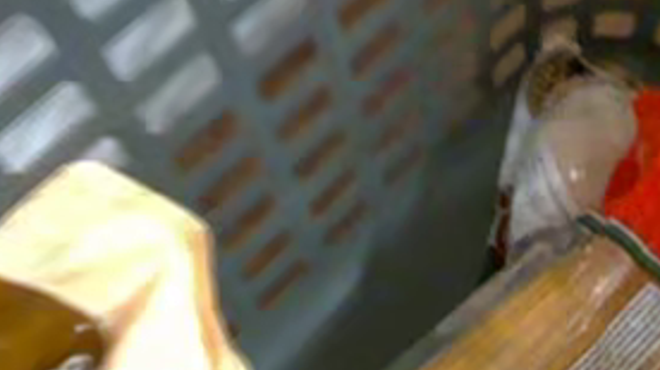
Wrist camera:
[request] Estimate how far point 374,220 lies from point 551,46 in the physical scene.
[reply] Measured in 3D, the distance from point 551,46 to point 374,220 is 11.8 centimetres.
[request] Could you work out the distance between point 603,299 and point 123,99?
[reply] Measured point to point, point 603,299 and point 123,99 are 16.0 centimetres apart.
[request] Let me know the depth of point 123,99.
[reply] Looking through the camera, point 123,99 is about 21.6 centimetres away.
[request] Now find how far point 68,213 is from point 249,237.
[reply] Point 249,237 and point 68,213 sit about 8.3 centimetres from each other.
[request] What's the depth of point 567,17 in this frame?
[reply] Point 567,17 lies at roughly 35.3 centimetres from the camera.
